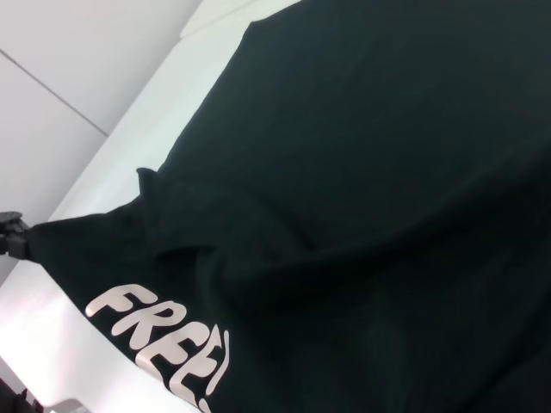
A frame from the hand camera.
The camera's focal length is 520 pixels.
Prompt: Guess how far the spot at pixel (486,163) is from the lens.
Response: About 29.9 centimeters.

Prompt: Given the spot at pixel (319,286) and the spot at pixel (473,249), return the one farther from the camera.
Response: The spot at pixel (319,286).

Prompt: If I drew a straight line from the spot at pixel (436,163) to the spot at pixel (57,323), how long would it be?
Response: About 44.3 centimeters.

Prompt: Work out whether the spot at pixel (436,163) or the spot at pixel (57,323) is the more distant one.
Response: The spot at pixel (57,323).

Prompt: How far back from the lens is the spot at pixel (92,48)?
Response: About 94.4 centimeters.

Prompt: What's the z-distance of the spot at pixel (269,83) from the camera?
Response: About 53.4 centimeters.

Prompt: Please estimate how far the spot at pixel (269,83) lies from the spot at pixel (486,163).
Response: About 28.7 centimeters.

